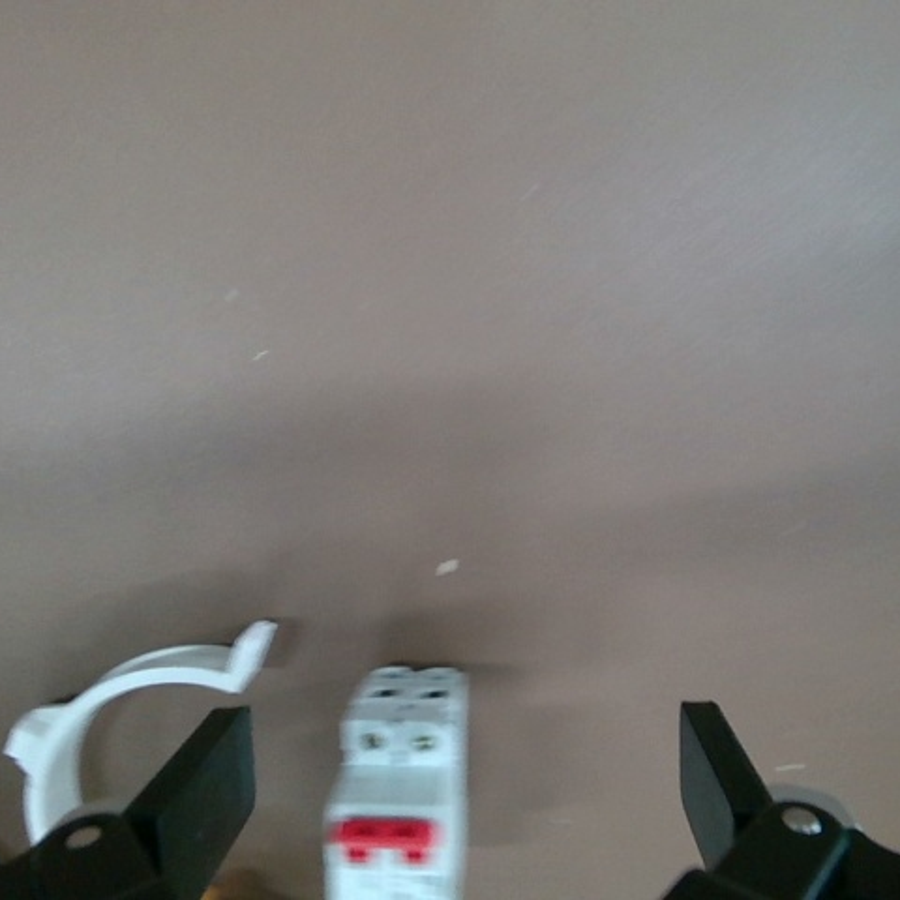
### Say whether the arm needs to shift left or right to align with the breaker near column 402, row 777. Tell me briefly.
Looks like left.

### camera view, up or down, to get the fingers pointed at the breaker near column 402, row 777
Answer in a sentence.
The gripper should go down.

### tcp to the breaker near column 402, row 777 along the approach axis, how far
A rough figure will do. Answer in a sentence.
It's 0.07 m.

